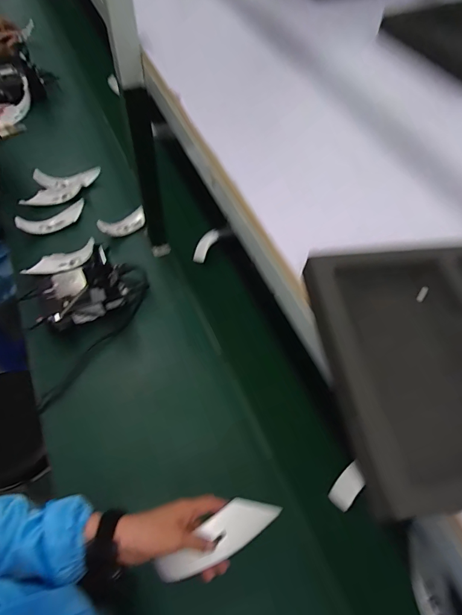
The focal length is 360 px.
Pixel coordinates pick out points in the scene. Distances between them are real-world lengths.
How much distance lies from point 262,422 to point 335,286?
59.1cm

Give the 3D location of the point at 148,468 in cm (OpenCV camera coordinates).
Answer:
(-18.9, 36.5, 80.2)

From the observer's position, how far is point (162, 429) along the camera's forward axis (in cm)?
81.9

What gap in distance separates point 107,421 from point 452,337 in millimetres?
692

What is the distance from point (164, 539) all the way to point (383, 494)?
27.7 centimetres

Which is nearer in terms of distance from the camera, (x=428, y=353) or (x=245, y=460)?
(x=428, y=353)

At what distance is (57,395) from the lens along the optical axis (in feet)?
2.446

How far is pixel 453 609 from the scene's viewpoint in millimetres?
578

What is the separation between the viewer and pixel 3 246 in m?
1.088

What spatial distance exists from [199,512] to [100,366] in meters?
0.436

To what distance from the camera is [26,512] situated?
1.273 feet

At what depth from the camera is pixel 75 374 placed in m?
0.770

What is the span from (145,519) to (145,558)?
0.130 ft

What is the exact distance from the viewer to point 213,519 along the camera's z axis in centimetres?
46.1

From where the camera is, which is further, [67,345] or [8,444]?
[8,444]

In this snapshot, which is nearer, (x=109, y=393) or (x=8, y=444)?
(x=109, y=393)

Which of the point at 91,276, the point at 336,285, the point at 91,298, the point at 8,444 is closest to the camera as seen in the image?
the point at 336,285

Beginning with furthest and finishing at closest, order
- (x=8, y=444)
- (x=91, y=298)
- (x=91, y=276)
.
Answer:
(x=8, y=444), (x=91, y=298), (x=91, y=276)

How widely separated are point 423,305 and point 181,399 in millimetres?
597

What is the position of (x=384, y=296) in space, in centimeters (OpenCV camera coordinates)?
(14.6, -0.9, 35.5)

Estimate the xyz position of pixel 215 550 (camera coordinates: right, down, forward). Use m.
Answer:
(-0.020, 0.308, 0.446)

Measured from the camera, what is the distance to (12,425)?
99.0 centimetres

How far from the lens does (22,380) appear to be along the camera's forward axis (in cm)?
101.8
